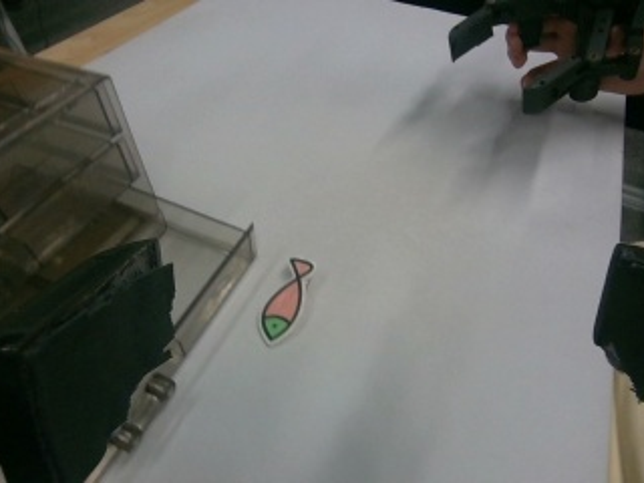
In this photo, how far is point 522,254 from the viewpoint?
0.292 metres

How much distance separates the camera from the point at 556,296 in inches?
10.64

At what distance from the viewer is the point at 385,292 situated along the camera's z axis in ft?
0.885

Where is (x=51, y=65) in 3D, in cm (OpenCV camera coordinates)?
(-14.5, -9.5, 24.0)

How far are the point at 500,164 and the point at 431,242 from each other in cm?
11.3

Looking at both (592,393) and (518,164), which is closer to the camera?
(592,393)

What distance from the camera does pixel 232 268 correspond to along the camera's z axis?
0.840 ft

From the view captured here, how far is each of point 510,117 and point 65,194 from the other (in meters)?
0.363

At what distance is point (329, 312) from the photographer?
0.260 m

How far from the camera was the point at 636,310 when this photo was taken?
0.074 meters

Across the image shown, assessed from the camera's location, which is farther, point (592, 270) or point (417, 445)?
point (592, 270)

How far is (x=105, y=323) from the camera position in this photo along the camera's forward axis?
0.230 ft

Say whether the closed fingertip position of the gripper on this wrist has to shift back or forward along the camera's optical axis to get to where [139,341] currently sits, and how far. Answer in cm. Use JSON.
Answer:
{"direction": "back", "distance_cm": 3.3}

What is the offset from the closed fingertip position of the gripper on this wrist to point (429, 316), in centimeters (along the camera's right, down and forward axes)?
(5.0, 3.8, 14.6)

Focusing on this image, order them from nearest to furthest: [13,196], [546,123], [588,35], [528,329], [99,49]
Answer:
[13,196], [528,329], [588,35], [546,123], [99,49]

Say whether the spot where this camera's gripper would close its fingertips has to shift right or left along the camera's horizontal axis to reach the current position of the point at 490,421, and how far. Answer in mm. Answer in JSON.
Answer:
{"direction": "right", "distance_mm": 72}

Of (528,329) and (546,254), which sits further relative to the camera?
(546,254)

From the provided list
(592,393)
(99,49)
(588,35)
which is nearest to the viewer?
(592,393)

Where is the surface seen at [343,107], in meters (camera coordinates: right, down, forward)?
(0.020, -0.124, 0.403)

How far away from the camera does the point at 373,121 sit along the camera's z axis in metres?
0.390

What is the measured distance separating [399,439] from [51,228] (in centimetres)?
20.7

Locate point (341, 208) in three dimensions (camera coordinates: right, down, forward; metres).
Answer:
(0.014, -0.024, 0.317)

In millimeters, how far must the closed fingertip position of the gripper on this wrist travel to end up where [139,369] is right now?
60

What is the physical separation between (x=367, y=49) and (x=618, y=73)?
10.72 inches

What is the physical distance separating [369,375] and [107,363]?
0.598 feet

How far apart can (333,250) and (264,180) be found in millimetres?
86

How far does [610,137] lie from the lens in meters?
0.382
